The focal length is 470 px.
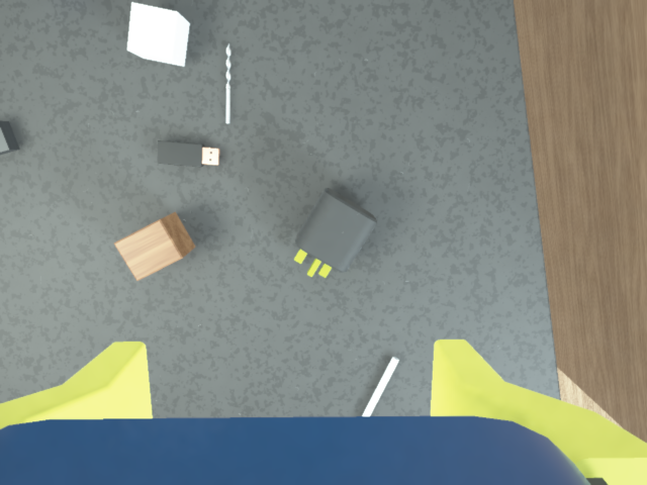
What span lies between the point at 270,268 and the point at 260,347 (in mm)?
68

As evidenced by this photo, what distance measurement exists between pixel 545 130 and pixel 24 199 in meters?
0.75

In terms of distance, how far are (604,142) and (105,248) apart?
0.62 meters

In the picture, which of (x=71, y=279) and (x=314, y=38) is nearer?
(x=314, y=38)

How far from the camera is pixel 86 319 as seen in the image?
379mm

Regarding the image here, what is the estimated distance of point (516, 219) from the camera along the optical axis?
1.207 ft

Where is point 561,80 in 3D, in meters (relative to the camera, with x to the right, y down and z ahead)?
(0.355, -0.242, 0.695)

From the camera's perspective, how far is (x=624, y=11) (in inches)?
21.06

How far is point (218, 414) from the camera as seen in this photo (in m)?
0.40

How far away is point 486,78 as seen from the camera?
1.133ft

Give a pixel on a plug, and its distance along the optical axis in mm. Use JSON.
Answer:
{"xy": [334, 232], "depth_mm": 326}

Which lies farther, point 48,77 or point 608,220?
point 608,220

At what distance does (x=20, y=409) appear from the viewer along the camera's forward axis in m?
0.08

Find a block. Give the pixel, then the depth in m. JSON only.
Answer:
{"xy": [155, 246], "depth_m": 0.329}

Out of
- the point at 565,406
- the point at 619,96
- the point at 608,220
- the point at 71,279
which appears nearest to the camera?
the point at 565,406

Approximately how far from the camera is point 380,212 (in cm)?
36.5

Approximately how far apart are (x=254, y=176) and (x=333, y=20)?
126mm

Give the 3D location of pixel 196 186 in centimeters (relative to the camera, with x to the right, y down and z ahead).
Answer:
(-9.8, -4.3, 35.8)

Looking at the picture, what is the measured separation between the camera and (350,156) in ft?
1.17
